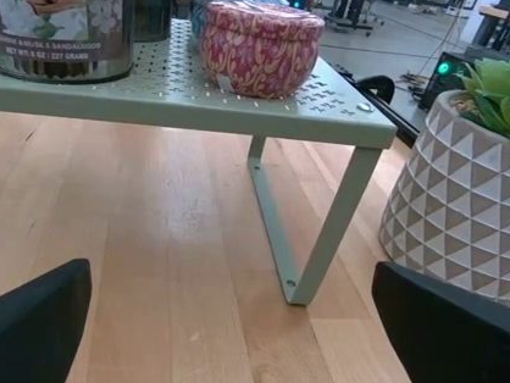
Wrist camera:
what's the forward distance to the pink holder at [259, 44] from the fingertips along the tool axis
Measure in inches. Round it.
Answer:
4 in
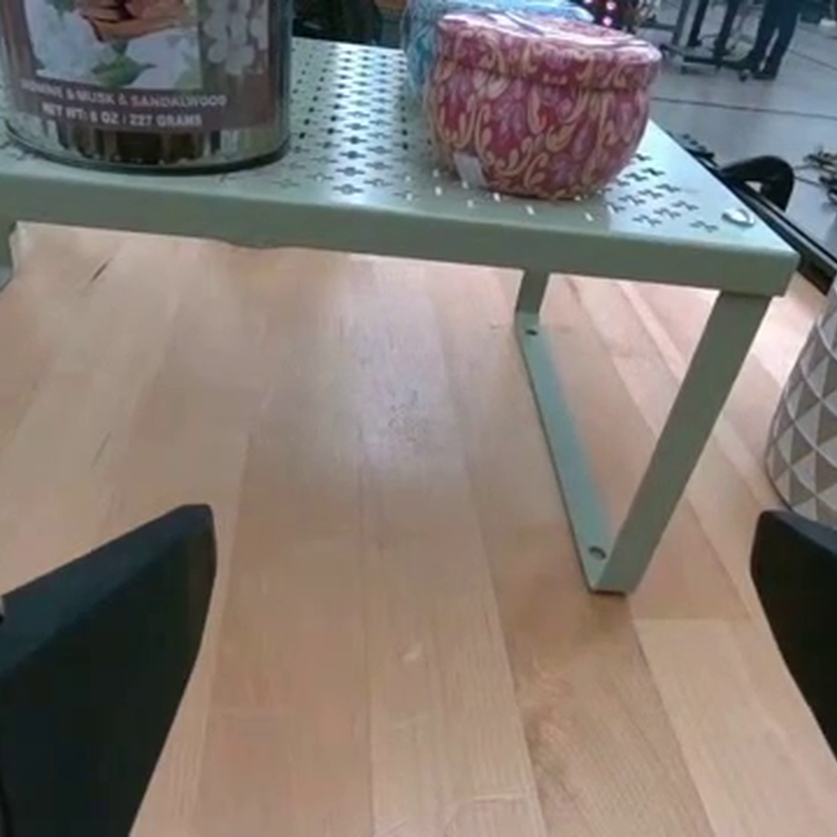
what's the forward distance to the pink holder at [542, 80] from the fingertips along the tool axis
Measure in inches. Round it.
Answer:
4 in
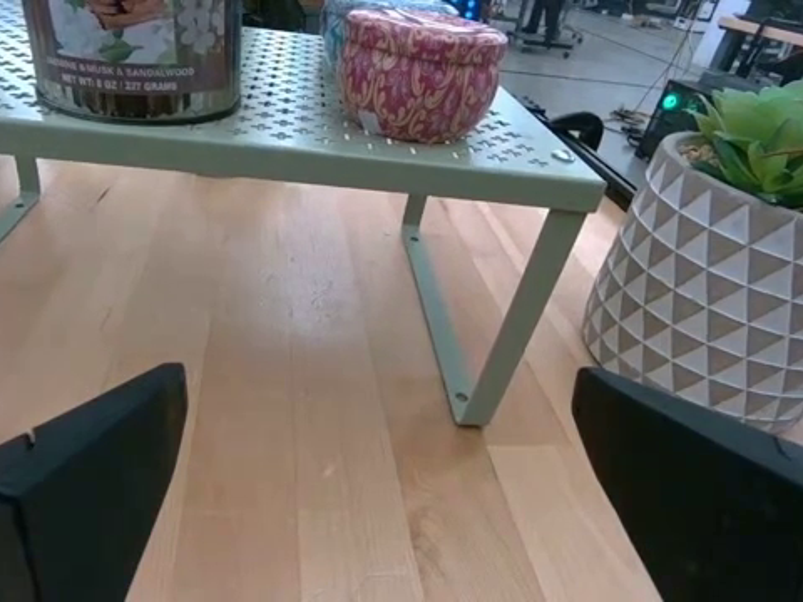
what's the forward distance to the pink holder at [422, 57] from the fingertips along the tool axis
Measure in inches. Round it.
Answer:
4 in
